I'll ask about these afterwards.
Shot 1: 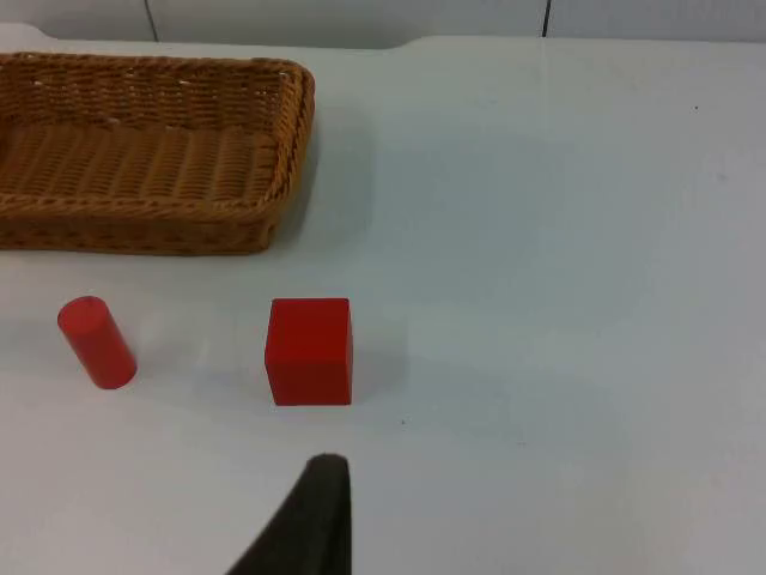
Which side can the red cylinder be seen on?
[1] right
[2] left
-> 2
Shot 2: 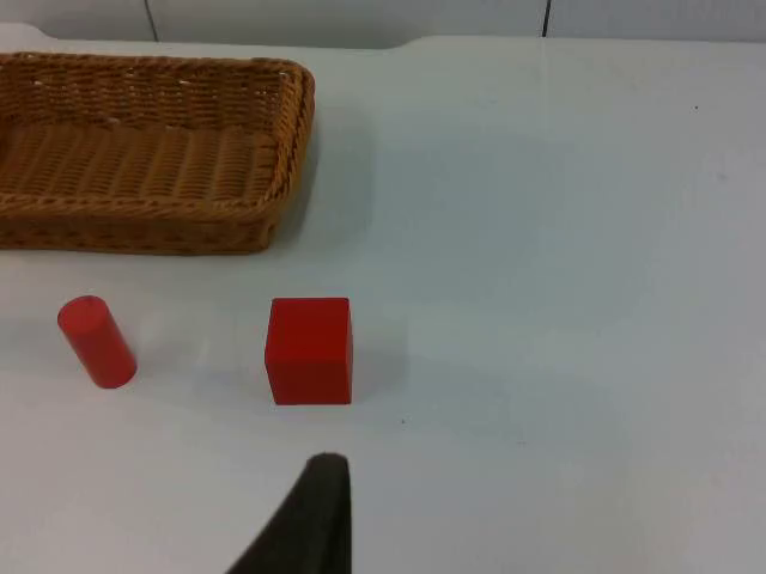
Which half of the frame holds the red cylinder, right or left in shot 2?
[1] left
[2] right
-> 1
